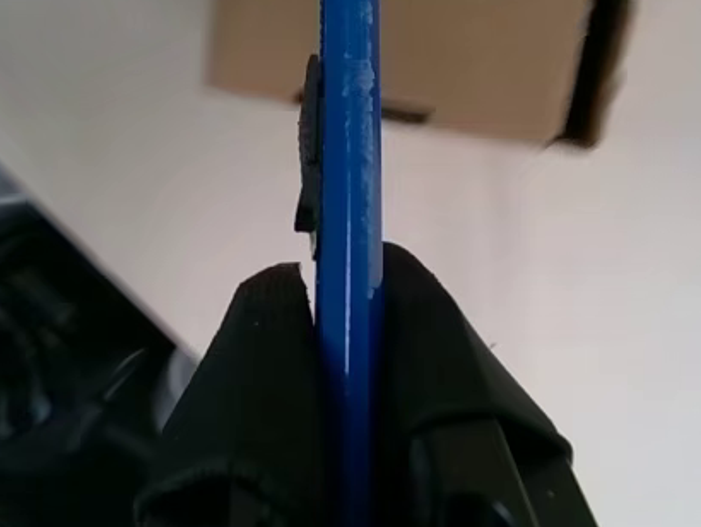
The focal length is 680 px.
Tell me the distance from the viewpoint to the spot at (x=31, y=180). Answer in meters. 0.281
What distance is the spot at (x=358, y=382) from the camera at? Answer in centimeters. 6.9
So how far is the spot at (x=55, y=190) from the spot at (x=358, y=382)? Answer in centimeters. 24.9
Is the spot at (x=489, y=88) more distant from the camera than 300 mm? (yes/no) No
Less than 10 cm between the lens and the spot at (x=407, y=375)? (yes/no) Yes
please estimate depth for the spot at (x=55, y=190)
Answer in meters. 0.279
